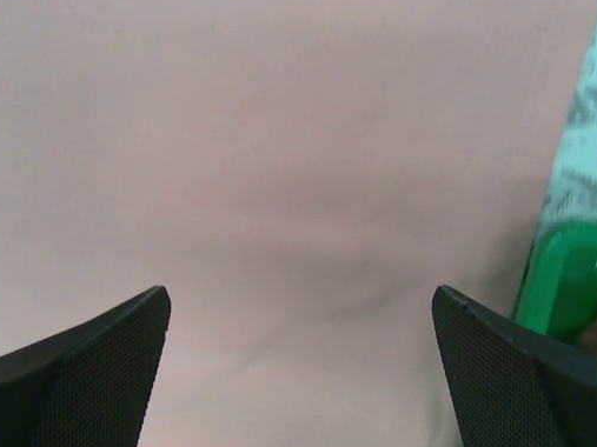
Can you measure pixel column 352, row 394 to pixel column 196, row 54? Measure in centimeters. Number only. 24.2
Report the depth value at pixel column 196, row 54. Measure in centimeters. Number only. 30.2
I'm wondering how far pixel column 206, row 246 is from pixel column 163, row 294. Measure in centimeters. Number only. 16.7
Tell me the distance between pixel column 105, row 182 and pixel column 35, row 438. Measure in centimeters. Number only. 27.1
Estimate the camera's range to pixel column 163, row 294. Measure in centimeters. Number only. 14.3
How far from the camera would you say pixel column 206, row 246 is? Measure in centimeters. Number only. 30.9
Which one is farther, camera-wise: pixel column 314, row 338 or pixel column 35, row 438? pixel column 314, row 338
